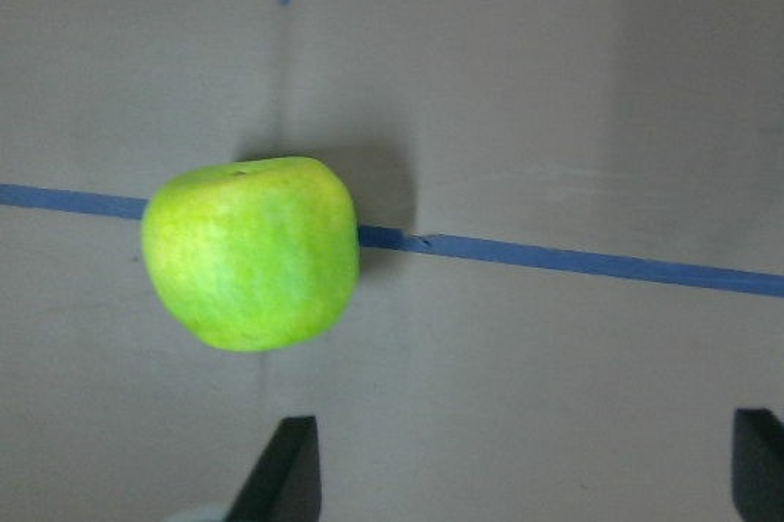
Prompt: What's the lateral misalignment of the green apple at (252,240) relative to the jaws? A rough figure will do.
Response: 9 cm left.

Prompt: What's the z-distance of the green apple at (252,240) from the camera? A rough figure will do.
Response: 25 cm.

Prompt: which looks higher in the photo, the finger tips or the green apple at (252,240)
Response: The green apple at (252,240).

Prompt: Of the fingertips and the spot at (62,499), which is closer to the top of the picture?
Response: The fingertips.

